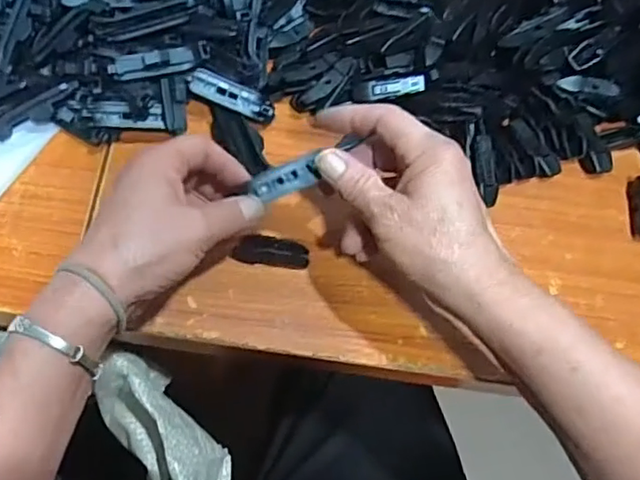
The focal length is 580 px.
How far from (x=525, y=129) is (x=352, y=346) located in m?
0.229

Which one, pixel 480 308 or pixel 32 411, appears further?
pixel 480 308

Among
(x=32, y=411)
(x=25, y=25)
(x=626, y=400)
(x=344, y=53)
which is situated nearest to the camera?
(x=32, y=411)

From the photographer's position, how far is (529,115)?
0.501 metres

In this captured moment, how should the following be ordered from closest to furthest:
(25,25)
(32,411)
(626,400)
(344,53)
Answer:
(32,411) < (626,400) < (25,25) < (344,53)

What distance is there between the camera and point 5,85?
15.64 inches

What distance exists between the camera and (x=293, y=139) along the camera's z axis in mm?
459

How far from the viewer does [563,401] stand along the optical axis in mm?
314

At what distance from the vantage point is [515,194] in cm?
48.1

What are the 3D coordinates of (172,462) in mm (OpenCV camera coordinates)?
(-103, 155, 384)

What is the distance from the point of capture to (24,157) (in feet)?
1.366

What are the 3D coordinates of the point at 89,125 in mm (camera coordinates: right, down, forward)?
(-171, -86, 409)

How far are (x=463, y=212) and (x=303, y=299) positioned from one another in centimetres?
13.1

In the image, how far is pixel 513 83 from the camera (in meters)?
0.498

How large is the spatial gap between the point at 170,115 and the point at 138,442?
0.810 ft

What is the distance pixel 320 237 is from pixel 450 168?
12.5 cm

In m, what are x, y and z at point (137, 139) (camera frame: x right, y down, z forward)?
(-0.144, -0.079, 0.439)

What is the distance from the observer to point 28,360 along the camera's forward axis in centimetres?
25.3

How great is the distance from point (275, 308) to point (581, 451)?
191 mm

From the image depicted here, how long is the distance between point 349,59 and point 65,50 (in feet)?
0.706

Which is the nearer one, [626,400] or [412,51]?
[626,400]

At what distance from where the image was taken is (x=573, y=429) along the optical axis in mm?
317
